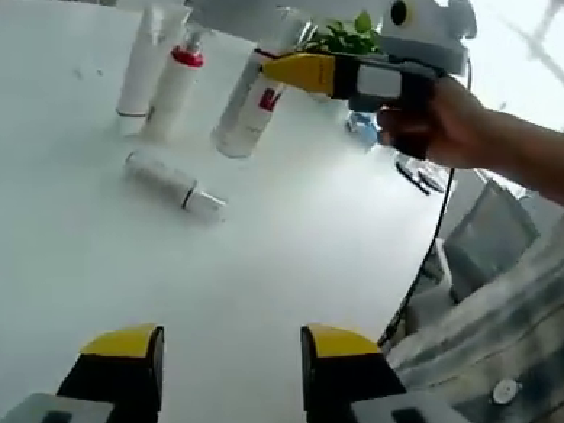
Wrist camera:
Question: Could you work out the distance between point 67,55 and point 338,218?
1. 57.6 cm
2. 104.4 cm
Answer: 1. 57.6 cm

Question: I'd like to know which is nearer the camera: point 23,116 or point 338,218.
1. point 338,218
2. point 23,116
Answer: 2. point 23,116

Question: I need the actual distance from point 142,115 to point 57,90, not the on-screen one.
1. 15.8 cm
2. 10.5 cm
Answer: 1. 15.8 cm

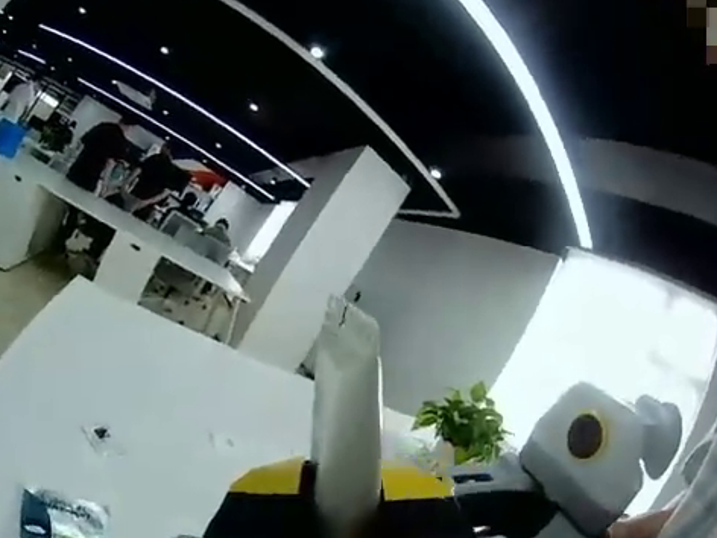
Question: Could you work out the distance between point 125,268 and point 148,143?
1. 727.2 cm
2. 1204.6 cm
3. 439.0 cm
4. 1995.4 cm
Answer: 3. 439.0 cm

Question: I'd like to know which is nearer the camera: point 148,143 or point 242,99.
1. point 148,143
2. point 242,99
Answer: 2. point 242,99

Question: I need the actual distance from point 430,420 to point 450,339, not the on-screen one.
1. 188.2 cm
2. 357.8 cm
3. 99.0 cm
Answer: 1. 188.2 cm

